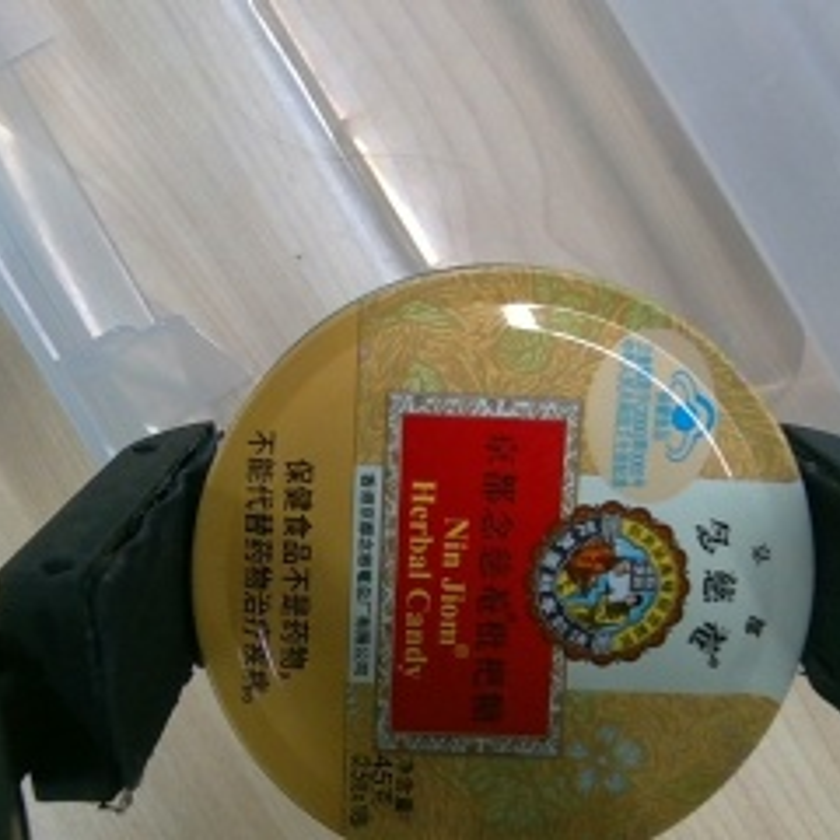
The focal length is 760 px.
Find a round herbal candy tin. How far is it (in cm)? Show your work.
Pixel: (505, 551)
Endpoints: (197, 551), (810, 551)
Span in the image = 810 - 197 = 613 px
Physical span ≈ 6.5 cm
Distance = focal length × physical span / span in the image = 760 × 6.5 / 613 = 8.1 cm
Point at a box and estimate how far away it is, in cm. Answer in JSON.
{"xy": [141, 173], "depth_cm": 23.1}
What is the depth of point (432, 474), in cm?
7.9
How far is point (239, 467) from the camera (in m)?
0.080
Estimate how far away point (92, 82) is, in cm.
23.2
